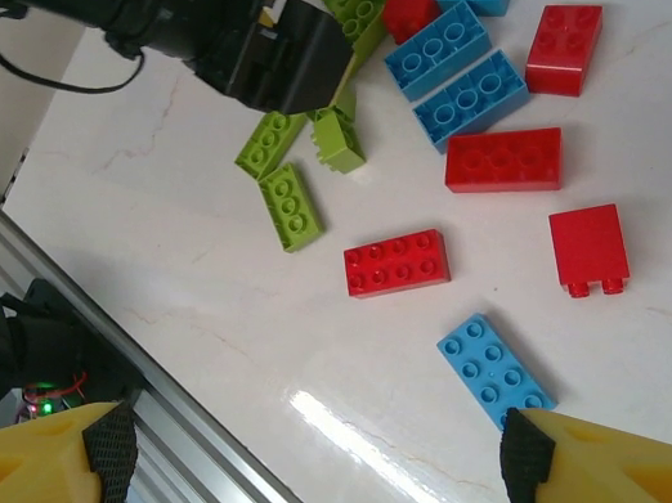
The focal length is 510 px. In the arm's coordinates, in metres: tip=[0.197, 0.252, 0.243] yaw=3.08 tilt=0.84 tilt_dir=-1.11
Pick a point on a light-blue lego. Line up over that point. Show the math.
Light-blue lego: pixel (475, 350)
Where the gripper would land: (507, 388)
Gap right in the picture ≈ -0.015 m
Gap up in the picture ≈ 0.021 m
Picture right, in the arm's axes = (cos(yaw), sin(yaw)) = (cos(3.08), sin(3.08)) = (-0.998, 0.062)
Picture up, in the arm's axes = (-sin(yaw), cos(yaw)) = (-0.062, -0.998)
Move = gap right · picture right + gap up · picture up = -0.015 · (-0.998, 0.062) + 0.021 · (-0.062, -0.998) = (0.014, -0.022) m
Goal = tip + move = (0.197, 0.252) + (0.014, -0.022) = (0.211, 0.230) m
Length of the move = √(0.014² + (-0.022)²) = 0.026 m
Lined up already (within 0.02 m)? 0.026 ≥ 0.02, so no
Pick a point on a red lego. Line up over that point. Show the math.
Red lego: pixel (564, 43)
Where the gripper would land: (507, 388)
Gap right in the picture ≈ 0.049 m
Gap up in the picture ≈ 0.195 m
Picture right, in the arm's axes = (cos(yaw), sin(yaw)) = (cos(3.08), sin(3.08)) = (-0.998, 0.062)
Picture up, in the arm's axes = (-sin(yaw), cos(yaw)) = (-0.062, -0.998)
Move = gap right · picture right + gap up · picture up = 0.049 · (-0.998, 0.062) + 0.195 · (-0.062, -0.998) = (-0.061, -0.192) m
Goal = tip + move = (0.197, 0.252) + (-0.061, -0.192) = (0.136, 0.060) m
Length of the move = √((-0.061)² + (-0.192)²) = 0.201 m
Lined up already (within 0.02 m)? 0.201 ≥ 0.02, so no
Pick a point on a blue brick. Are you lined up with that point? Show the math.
Blue brick: pixel (487, 93)
Where the gripper would land: (507, 388)
Gap right in the picture ≈ 0.003 m
Gap up in the picture ≈ 0.175 m
Picture right, in the arm's axes = (cos(yaw), sin(yaw)) = (cos(3.08), sin(3.08)) = (-0.998, 0.062)
Picture up, in the arm's axes = (-sin(yaw), cos(yaw)) = (-0.062, -0.998)
Move = gap right · picture right + gap up · picture up = 0.003 · (-0.998, 0.062) + 0.175 · (-0.062, -0.998) = (-0.014, -0.174) m
Goal = tip + move = (0.197, 0.252) + (-0.014, -0.174) = (0.183, 0.078) m
Length of the move = √((-0.014)² + (-0.174)²) = 0.175 m
Lined up (within 0.02 m)? 0.175 ≥ 0.02, so no
